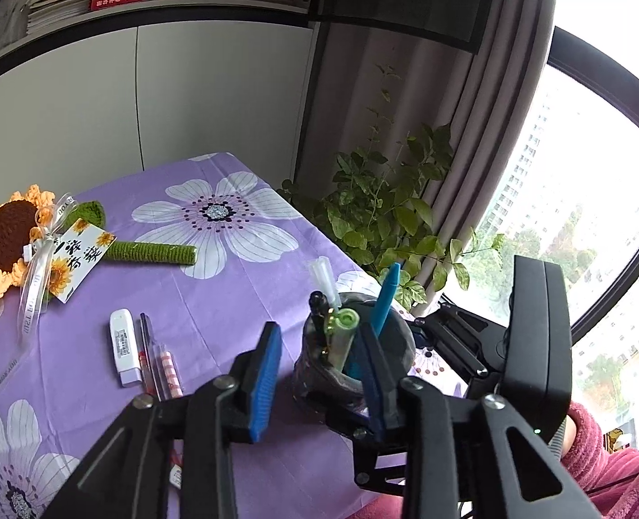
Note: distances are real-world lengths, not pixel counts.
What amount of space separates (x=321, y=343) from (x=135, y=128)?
2.274 ft

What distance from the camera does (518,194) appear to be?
0.617 m

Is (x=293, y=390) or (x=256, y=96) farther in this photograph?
(x=256, y=96)

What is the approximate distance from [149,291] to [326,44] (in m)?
0.888

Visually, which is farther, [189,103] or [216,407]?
[189,103]

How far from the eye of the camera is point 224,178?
0.455 meters

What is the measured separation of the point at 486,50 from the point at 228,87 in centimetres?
66.3

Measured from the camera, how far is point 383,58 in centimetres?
60.5

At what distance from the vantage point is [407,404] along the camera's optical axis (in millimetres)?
69

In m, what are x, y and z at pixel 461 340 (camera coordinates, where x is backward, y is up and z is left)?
(-0.175, -0.058, -0.103)

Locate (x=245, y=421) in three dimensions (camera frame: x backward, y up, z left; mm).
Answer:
(-64, -44, 20)

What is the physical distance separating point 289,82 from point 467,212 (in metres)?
0.647

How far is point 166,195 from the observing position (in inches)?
15.54

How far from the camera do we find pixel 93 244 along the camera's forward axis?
25.3 cm

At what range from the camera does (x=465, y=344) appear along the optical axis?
171 mm

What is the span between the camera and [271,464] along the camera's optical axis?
0.171 m

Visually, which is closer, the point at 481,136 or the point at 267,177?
the point at 481,136

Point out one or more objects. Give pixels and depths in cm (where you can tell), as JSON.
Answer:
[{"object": "worktop", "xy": [240, 291], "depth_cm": 29.1}, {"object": "cabinet", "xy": [141, 93], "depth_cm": 46.8}, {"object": "correction tape", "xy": [123, 347], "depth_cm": 19.6}, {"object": "crocheted sunflower", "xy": [10, 241]}]
